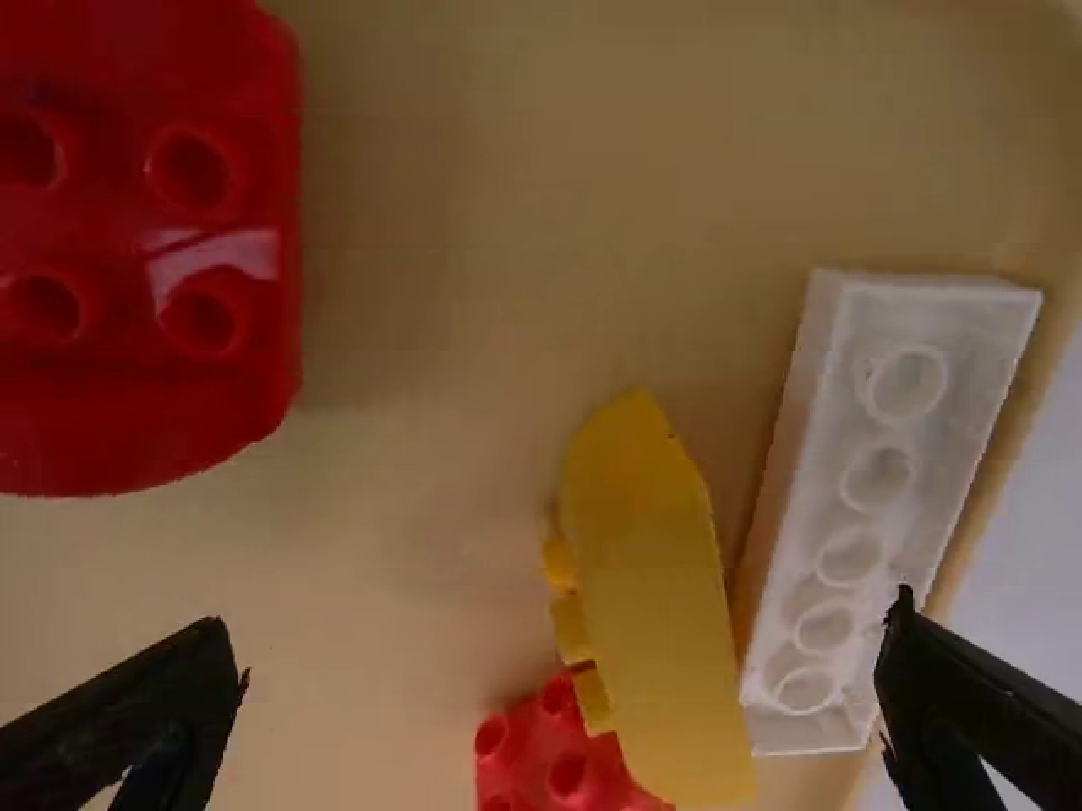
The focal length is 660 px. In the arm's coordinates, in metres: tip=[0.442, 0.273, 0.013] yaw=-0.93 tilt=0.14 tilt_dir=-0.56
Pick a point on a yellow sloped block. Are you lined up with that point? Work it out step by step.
Yellow sloped block: pixel (653, 593)
Going straight down, the gripper lands at: (542, 566)
Gap right in the image: about 0.013 m
Gap up in the image: about 0.009 m (as if seen from straight overhead; perspective puts the point's pixel below the landing spot)
Image right, in the arm's axes = (cos(yaw), sin(yaw)) = (cos(-0.93), sin(-0.93)) = (0.598, -0.802)
Image up, in the arm's axes = (-sin(yaw), cos(yaw)) = (0.802, 0.598)
Move = gap right * image right + gap up * image up = 0.013 * (0.598, -0.802) + 0.009 * (0.802, 0.598) = (0.015, -0.005) m
Goal = tip + move = (0.442, 0.273) + (0.015, -0.005) = (0.457, 0.268) m
Length of the move = sqrt(0.015^2 + (-0.005)^2) = 0.016 m
Lined up (within 0.02 m)? 0.016 < 0.02, so yes
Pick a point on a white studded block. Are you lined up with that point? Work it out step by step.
White studded block: pixel (879, 507)
Going straight down, the gripper lands at: (542, 566)
Gap right in the image: about 0.056 m
Gap up in the image: about 0.010 m
Image right, in the arm's axes = (cos(yaw), sin(yaw)) = (cos(-0.93), sin(-0.93)) = (0.598, -0.802)
Image up, in the arm's axes = (-sin(yaw), cos(yaw)) = (0.802, 0.598)
Move = gap right * image right + gap up * image up = 0.056 * (0.598, -0.802) + 0.010 * (0.802, 0.598) = (0.042, -0.039) m
Goal = tip + move = (0.442, 0.273) + (0.042, -0.039) = (0.484, 0.234) m
Length of the move = sqrt(0.042^2 + (-0.039)^2) = 0.057 m
Lined up (within 0.02 m)? 0.057 >= 0.02, so no
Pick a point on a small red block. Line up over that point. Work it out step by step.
Small red block: pixel (560, 769)
Going straight down, the gripper lands at: (542, 566)
Gap right in the image: about 0.001 m
Gap up in the image: about -0.036 m
Image right, in the arm's axes = (cos(yaw), sin(yaw)) = (cos(-0.93), sin(-0.93)) = (0.598, -0.802)
Image up, in the arm's axes = (-sin(yaw), cos(yaw)) = (0.802, 0.598)
Move = gap right * image right + gap up * image up = 0.001 * (0.598, -0.802) + (-0.036) * (0.802, 0.598) = (-0.028, -0.022) m
Goal = tip + move = (0.442, 0.273) + (-0.028, -0.022) = (0.414, 0.251) m
Length of the move = sqrt((-0.028)^2 + (-0.022)^2) = 0.036 m
Lined up before the move (within 0.02 m)? 0.036 >= 0.02, so no
